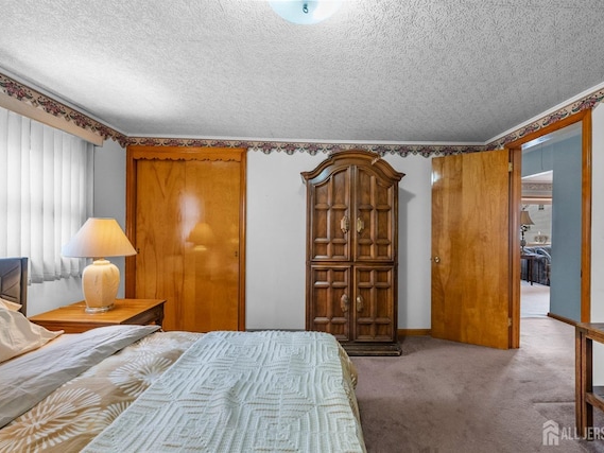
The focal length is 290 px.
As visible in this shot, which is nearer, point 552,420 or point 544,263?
point 552,420

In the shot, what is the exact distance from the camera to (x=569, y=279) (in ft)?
12.6

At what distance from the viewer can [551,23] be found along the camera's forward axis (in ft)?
4.76

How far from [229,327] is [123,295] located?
1.23 metres

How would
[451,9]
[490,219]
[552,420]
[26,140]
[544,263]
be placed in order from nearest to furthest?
[451,9] < [552,420] < [26,140] < [490,219] < [544,263]

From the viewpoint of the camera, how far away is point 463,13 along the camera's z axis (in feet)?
4.60

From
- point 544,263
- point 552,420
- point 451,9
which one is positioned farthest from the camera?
point 544,263

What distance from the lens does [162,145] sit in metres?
3.51

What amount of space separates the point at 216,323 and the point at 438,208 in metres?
2.94

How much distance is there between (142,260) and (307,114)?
8.23 feet

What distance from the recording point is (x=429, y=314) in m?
3.53

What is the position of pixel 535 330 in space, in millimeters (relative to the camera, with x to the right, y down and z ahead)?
(2993, 1328, 3626)

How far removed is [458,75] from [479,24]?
516 mm

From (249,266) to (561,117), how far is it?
3.34 meters

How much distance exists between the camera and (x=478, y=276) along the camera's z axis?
3.12 metres

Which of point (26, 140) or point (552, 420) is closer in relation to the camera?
point (552, 420)

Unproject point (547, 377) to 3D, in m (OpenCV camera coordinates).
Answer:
(2.12, 1.30, 2.44)

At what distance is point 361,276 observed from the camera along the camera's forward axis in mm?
3003

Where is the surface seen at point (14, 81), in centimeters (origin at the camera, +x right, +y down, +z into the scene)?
(-201, -102, 217)

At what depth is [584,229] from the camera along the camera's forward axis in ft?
7.16

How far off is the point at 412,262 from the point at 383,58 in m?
2.44

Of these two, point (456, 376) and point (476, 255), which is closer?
point (456, 376)

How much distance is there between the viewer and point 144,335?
174 centimetres
